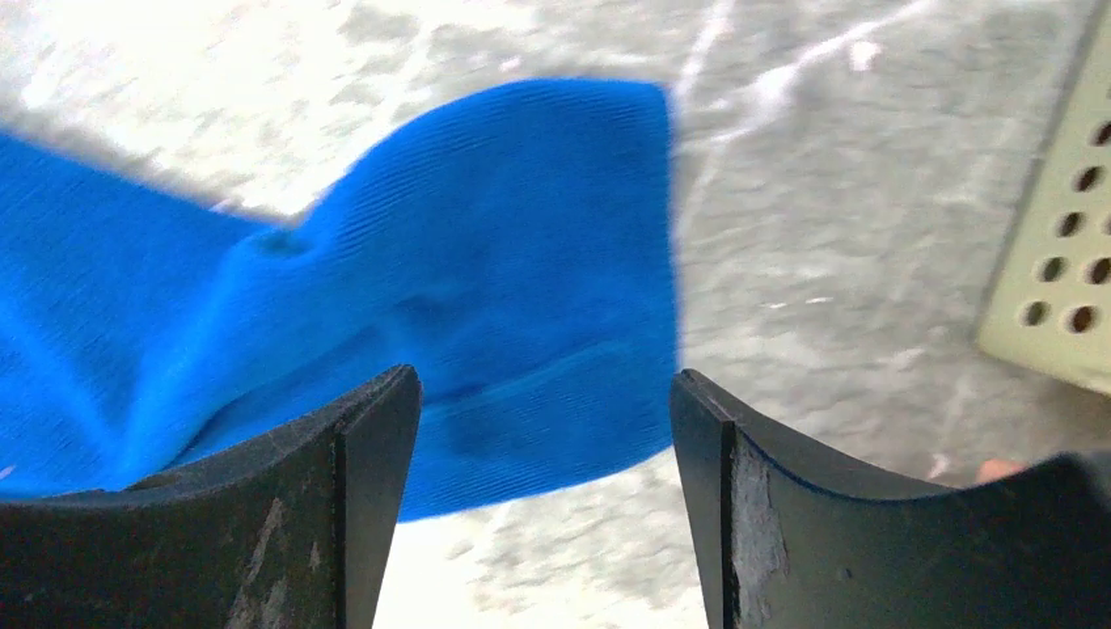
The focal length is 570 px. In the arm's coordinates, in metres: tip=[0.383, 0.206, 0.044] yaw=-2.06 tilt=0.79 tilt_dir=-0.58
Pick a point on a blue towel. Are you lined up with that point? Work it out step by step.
Blue towel: pixel (472, 265)
Going straight down, the gripper lands at: (539, 362)
Error right in the image ≈ -0.020 m
Error up in the image ≈ 0.030 m
Image right, in the arm's axes = (cos(yaw), sin(yaw)) = (cos(-2.06), sin(-2.06)) = (-0.470, -0.883)
Image up, in the arm's axes = (-sin(yaw), cos(yaw)) = (0.883, -0.470)
Move = error right * image right + error up * image up = -0.020 * (-0.470, -0.883) + 0.030 * (0.883, -0.470) = (0.036, 0.004) m
Target = tip + move = (0.383, 0.206) + (0.036, 0.004) = (0.419, 0.210) m
Distance to move = sqrt(0.036^2 + 0.004^2) = 0.036 m
Lined up (within 0.02 m)? 0.036 >= 0.02, so no
